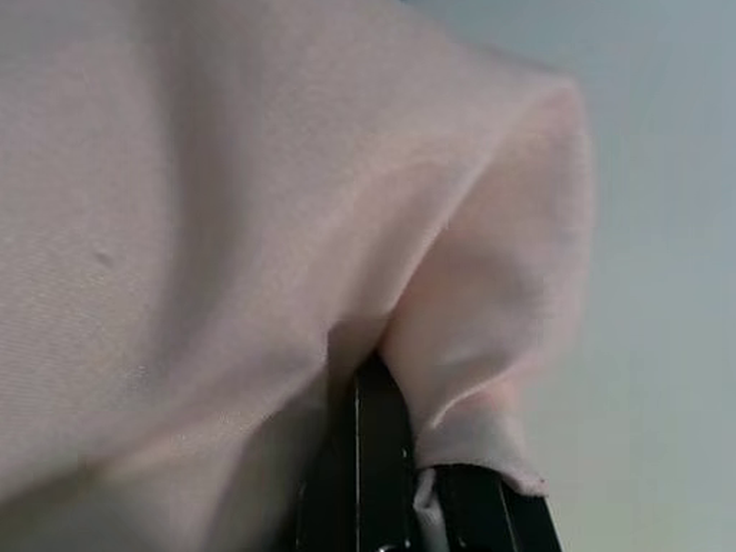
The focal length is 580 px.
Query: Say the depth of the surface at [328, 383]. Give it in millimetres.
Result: 85 mm
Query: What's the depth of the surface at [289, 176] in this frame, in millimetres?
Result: 72 mm
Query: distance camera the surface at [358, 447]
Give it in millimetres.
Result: 75 mm
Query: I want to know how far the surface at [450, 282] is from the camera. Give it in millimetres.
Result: 91 mm
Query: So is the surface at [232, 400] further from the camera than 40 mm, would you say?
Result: yes
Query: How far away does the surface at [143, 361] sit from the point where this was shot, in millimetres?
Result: 70 mm
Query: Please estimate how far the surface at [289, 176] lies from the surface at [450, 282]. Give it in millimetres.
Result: 32 mm
